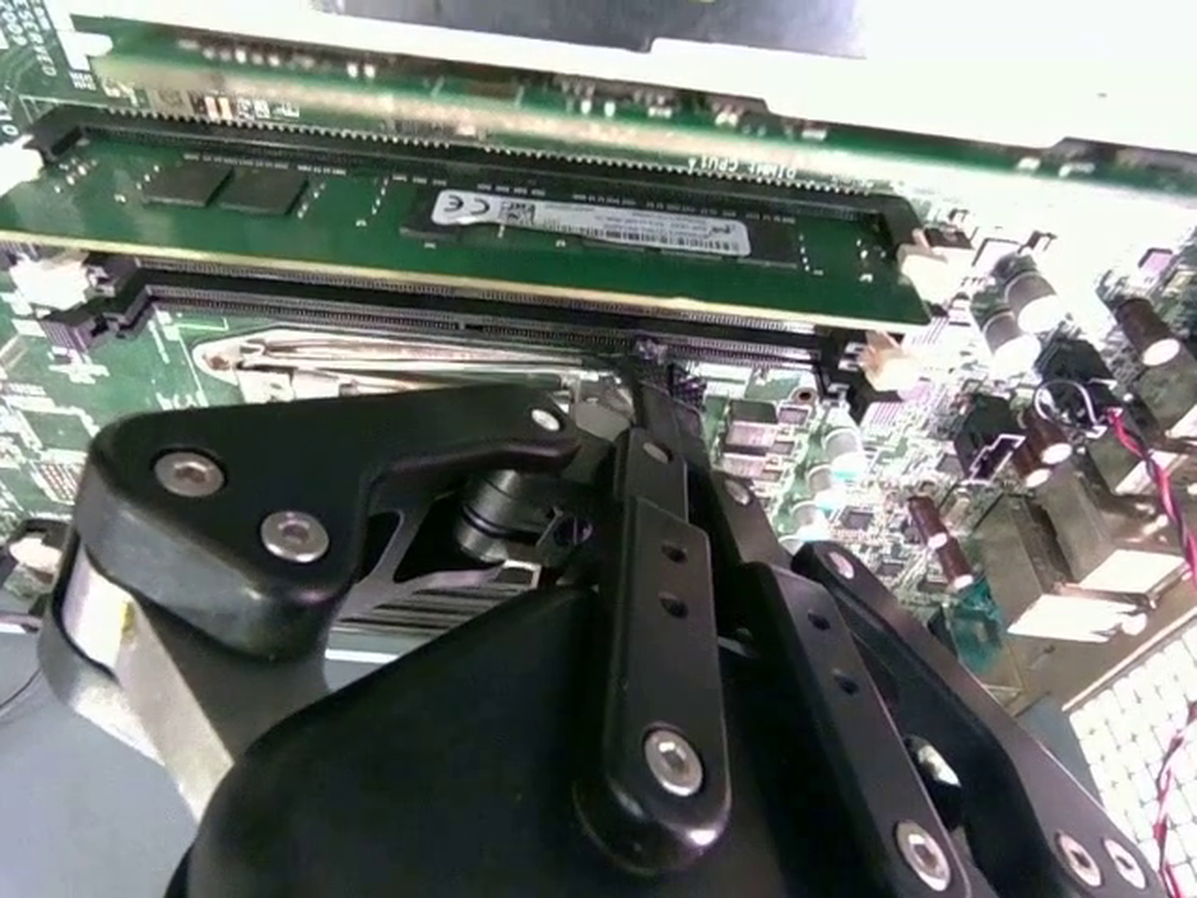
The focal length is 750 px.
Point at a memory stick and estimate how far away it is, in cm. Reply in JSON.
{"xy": [563, 216], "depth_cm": 11.3}
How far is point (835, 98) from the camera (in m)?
0.046
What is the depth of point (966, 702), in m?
0.095
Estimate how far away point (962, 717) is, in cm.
9.4
